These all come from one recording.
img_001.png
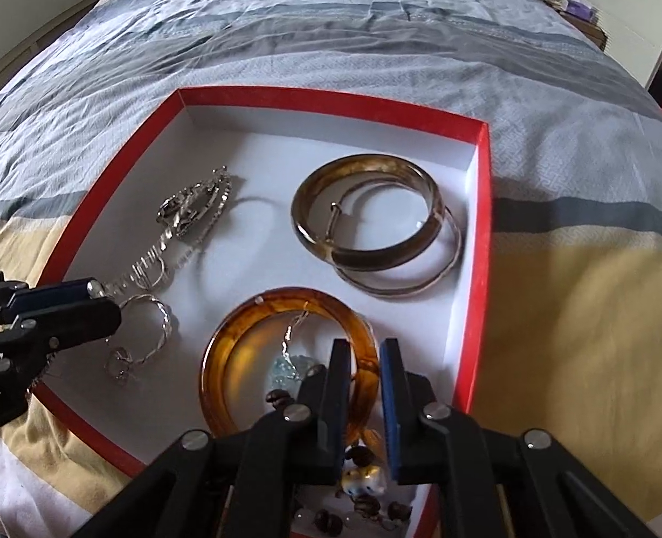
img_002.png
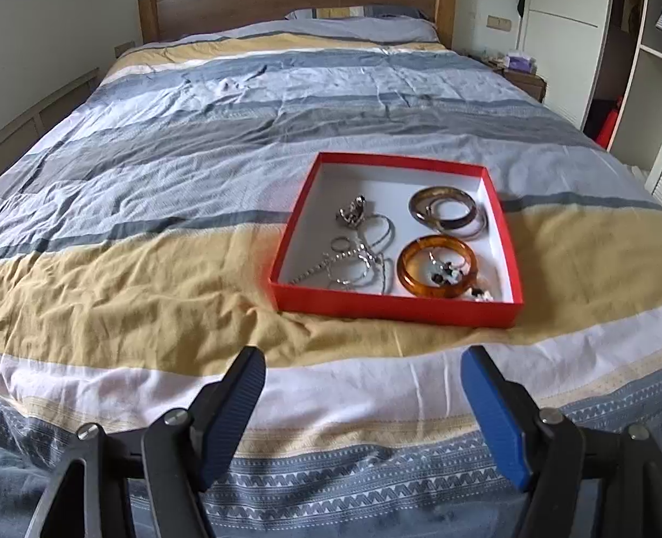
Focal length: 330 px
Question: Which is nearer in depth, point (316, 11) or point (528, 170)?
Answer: Measured from the camera, the closer of point (316, 11) and point (528, 170) is point (528, 170).

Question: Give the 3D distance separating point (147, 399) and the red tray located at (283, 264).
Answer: Taking depth into account, point (147, 399) and the red tray located at (283, 264) are 16.6 cm apart.

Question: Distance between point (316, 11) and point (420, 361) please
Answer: distance from point (316, 11) to point (420, 361) is roughly 184.6 cm

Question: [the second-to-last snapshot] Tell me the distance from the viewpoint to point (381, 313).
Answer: The picture puts point (381, 313) at a depth of 14.6 cm.

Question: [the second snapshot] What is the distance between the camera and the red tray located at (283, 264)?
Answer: The distance from the camera to the red tray located at (283, 264) is 29.0 cm.

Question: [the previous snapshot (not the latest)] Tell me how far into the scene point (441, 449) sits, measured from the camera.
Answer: The distance between the lens and point (441, 449) is 6.9 cm.

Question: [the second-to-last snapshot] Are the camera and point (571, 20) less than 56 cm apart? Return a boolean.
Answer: False

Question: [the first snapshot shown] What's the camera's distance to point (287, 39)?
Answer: The camera is separated from point (287, 39) by 30.5 cm.

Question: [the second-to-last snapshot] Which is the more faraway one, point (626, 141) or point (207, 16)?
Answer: Of point (626, 141) and point (207, 16), the one with the larger depth is point (207, 16).

